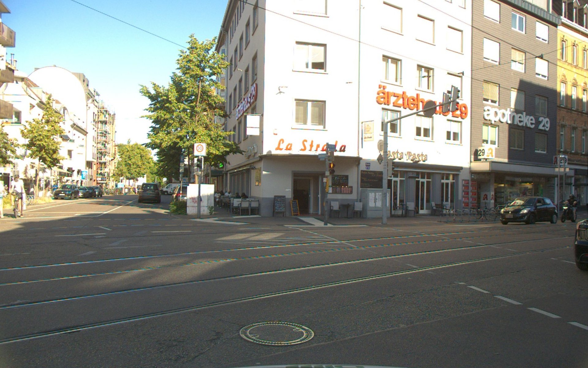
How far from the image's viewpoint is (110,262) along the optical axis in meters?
9.48

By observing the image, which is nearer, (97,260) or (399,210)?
(97,260)

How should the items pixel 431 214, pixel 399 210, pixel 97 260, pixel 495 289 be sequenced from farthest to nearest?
pixel 431 214 → pixel 399 210 → pixel 97 260 → pixel 495 289

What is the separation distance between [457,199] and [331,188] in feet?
37.7

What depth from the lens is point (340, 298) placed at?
6.89m

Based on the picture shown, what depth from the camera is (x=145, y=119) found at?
29625mm

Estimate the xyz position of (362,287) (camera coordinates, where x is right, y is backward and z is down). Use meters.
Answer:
(0.98, -7.60, 1.56)

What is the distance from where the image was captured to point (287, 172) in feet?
90.3

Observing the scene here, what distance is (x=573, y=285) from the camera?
838cm

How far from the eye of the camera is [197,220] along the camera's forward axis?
79.7 ft

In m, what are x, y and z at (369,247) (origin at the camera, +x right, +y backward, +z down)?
(1.85, -13.00, 1.67)

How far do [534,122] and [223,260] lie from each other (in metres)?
38.1

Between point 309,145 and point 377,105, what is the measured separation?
5.11 meters

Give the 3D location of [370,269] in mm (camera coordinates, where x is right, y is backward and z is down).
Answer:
(1354, -9336, 1587)

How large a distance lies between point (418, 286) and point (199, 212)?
21139 mm

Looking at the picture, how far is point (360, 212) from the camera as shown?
94.3 ft

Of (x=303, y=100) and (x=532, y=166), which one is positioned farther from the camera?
(x=532, y=166)

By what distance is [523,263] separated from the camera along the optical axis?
10.7 meters

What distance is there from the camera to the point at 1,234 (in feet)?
49.4

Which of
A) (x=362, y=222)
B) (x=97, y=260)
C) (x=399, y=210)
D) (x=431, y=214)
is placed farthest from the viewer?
(x=431, y=214)

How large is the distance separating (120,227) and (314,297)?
13377 mm

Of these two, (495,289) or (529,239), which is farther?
(529,239)

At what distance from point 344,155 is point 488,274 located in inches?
764
